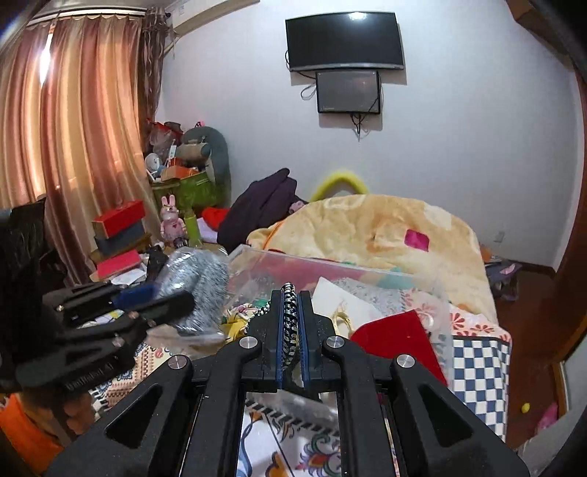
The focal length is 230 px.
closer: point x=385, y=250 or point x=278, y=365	point x=278, y=365
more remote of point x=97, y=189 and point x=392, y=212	point x=97, y=189
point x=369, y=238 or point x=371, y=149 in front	point x=369, y=238
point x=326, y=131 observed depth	135 cm
